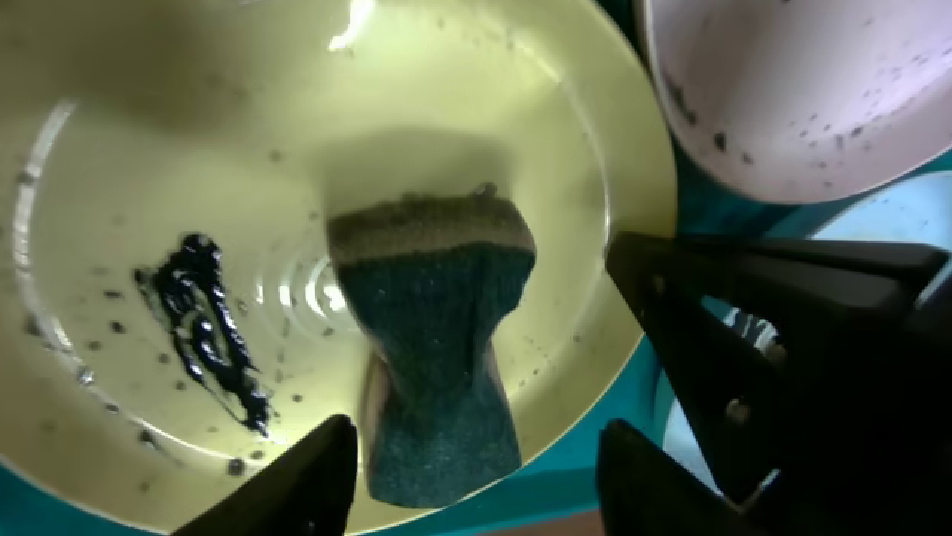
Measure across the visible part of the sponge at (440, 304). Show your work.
True span ≈ 9.5 cm
Edges: (422, 194), (473, 490)
Apparent span = √((473 − 422)² + (490 − 194)²) = 300 px
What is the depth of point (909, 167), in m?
0.175
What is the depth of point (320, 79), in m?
0.113
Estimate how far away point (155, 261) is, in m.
0.121
